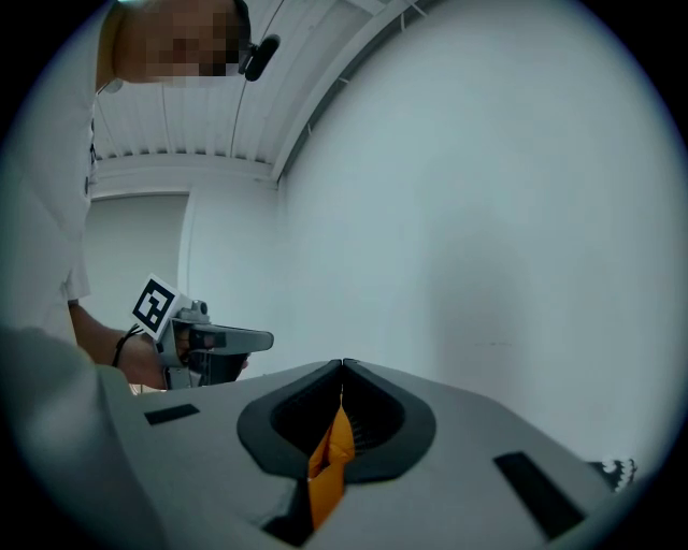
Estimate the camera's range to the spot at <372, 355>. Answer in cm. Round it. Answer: 70 centimetres
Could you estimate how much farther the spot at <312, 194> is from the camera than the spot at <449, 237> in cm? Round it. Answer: 79 centimetres
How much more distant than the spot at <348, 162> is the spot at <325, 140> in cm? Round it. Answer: 24 centimetres
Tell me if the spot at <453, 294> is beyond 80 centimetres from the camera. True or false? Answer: false
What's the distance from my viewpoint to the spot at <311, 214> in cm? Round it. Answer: 123 centimetres
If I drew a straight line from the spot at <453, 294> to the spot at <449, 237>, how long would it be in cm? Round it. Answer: 17 centimetres
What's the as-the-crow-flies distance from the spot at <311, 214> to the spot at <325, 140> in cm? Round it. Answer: 65 centimetres
